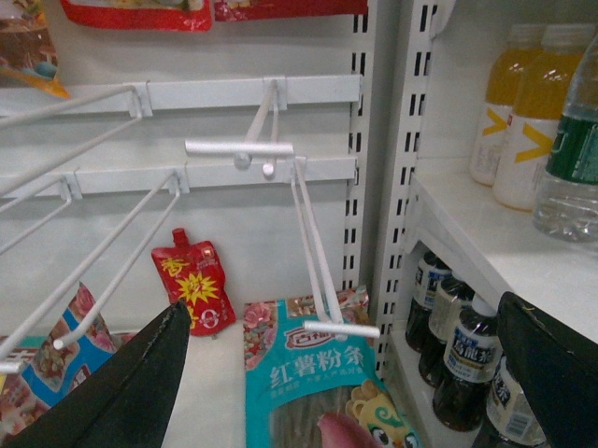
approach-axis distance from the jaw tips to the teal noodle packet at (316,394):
21.2 centimetres.
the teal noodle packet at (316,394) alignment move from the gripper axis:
0.1 centimetres to the right / 31.8 centimetres down.
